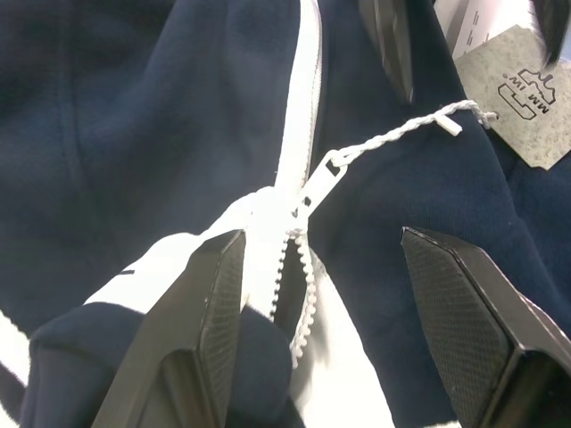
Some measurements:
(1) Let me know whether the white zipper located at (299, 152) is farther from the camera than 3 inches.
Solution: yes
(2) Measure how far the white zipper located at (299, 152) and pixel (220, 179) are from each other.
Solution: 1.3 inches
(3) Pixel (254, 292) or pixel (560, 83): which one is farther away from the camera?
Solution: pixel (560, 83)
(4) Hey, which is nearer the camera, pixel (464, 337) or pixel (426, 173)?
Solution: pixel (464, 337)
(5) Guess how far pixel (220, 179) is from the lens.
Solution: 5.6 inches
(6) dist pixel (426, 173) to pixel (265, 42)?
Solution: 3.5 inches
